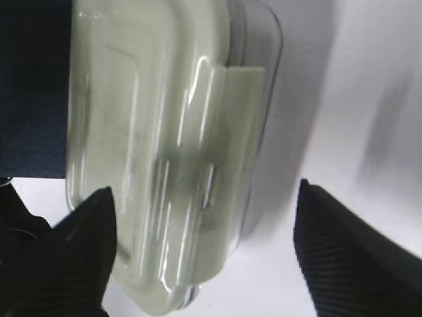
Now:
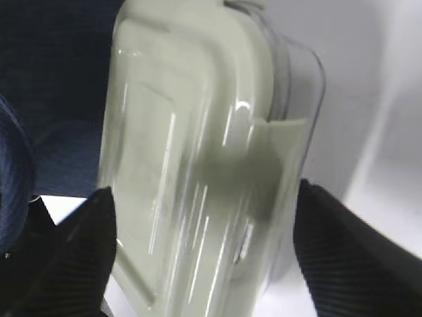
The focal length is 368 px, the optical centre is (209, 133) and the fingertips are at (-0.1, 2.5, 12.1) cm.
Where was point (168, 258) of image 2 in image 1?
[139, 216]
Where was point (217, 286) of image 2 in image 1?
[189, 235]
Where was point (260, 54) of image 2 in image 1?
[216, 2]
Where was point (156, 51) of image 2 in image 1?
[116, 10]
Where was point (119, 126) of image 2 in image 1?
[84, 93]
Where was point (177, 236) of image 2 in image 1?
[148, 193]
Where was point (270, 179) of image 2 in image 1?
[233, 125]
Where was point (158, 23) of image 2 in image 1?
out of view
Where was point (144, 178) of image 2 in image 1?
[113, 140]
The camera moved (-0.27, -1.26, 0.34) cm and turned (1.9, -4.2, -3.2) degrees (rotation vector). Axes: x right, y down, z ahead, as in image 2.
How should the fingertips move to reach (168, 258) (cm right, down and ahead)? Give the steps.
Match in image 1: (139, 216)
Lens distortion: small
Corrected for the turn = (139, 216) rotated by (-1.9, 4.2, 3.2) degrees = (161, 225)
Shift in y = 225 - 258 = -33 px
Pixels from centre = 225 - 133 = 92 px
Depth = (focal length * move down - pixels from centre * move ahead) / shift = (368 * (-1.26) - 92 * 0.34) / (-33) = (-463.68 - 31.28) / (-33) = -494.96 / (-33) = 15.0 cm
Right of the camera = (x - centre x) * depth / focal length = (168 - 209) * 15.0 / 368 = -1.7 cm
Down from the camera = (y - centre y) * depth / focal length = (258 - 133) * 15.0 / 368 = 5.1 cm
Offset = (right, down, depth) - fingertips = (-1.7, 5.1, 15.0) - (-0.1, 2.5, 12.1) = (-1.6, 2.6, 2.9) cm
Would the fingertips close on that exact spot? no
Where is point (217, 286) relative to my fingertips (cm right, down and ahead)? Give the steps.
Match in image 1: (189, 235)
Lens distortion: small
Corrected for the turn = (189, 235) rotated by (-1.9, 4.2, 3.2) degrees = (210, 248)
Shift in y = 248 - 286 = -38 px
Pixels from centre = 248 - 133 = 115 px
Depth = (focal length * move down - pixels from centre * move ahead) / shift = (368 * (-1.26) - 115 * 0.34) / (-38) = (-463.68 - 39.1) / (-38) = -502.78 / (-38) = 13.2 cm
Right of the camera = (x - centre x) * depth / focal length = (217 - 209) * 13.2 / 368 = 0.3 cm
Down from the camera = (y - centre y) * depth / focal length = (286 - 133) * 13.2 / 368 = 5.5 cm
Offset = (right, down, depth) - fingertips = (0.3, 5.5, 13.2) - (-0.1, 2.5, 12.1) = (0.4, 3.0, 1.1) cm
Would the fingertips close on that exact spot? no
